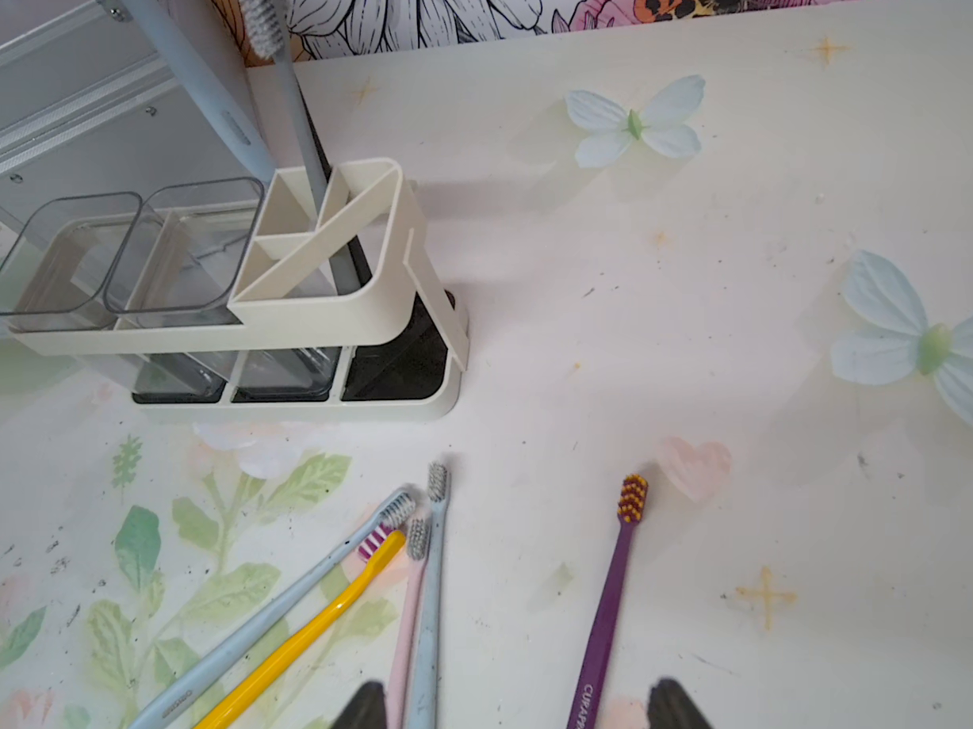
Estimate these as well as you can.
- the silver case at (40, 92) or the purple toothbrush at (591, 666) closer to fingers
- The purple toothbrush
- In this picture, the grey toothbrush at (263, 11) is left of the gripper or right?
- Left
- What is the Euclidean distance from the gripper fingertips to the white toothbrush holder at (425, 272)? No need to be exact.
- About 0.21 m
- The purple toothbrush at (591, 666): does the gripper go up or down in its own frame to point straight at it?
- Down
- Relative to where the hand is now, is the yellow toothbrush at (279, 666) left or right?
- Left
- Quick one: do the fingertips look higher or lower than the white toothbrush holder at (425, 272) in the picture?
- Lower
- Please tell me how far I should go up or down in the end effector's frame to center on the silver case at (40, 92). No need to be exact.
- Up: 0.10 m
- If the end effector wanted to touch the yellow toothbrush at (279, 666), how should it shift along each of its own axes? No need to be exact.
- Left: 0.12 m, down: 0.15 m and forward: 0.13 m
